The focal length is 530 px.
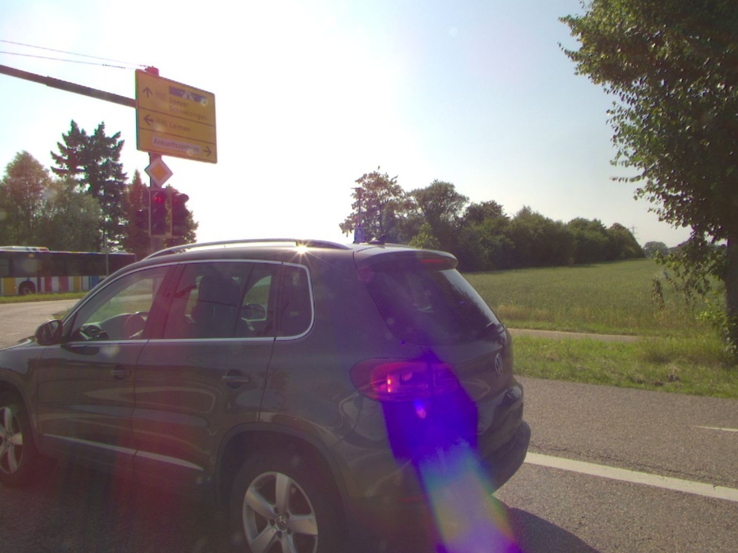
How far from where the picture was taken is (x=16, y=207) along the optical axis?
137 feet

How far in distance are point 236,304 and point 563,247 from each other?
63.3 meters

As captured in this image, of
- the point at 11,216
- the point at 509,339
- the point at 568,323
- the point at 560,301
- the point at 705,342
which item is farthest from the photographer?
the point at 11,216

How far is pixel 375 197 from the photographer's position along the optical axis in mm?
69741

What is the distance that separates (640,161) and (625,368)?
3.46 m

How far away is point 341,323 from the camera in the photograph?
246cm

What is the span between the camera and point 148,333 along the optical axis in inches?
117

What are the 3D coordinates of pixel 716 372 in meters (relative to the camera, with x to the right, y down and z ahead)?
(5.04, 1.34, 7.58)

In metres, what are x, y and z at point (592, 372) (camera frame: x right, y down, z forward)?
(3.30, 1.36, 7.74)

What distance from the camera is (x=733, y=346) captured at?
317 inches

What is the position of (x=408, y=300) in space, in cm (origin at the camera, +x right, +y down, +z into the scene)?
(20, 11, 260)

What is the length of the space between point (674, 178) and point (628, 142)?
115 cm

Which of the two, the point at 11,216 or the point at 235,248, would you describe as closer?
the point at 235,248

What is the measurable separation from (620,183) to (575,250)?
57562mm

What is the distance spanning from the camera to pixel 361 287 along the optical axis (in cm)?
246

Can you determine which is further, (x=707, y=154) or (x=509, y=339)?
(x=707, y=154)

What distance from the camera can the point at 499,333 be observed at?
9.49 ft

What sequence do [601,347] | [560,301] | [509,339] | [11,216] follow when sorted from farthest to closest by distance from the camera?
[11,216] → [560,301] → [601,347] → [509,339]

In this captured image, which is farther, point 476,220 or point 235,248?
point 476,220

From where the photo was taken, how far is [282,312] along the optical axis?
8.64 feet

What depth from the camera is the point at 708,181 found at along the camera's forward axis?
8028mm

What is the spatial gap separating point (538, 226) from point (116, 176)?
165 ft

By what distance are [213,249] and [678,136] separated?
8.70 metres
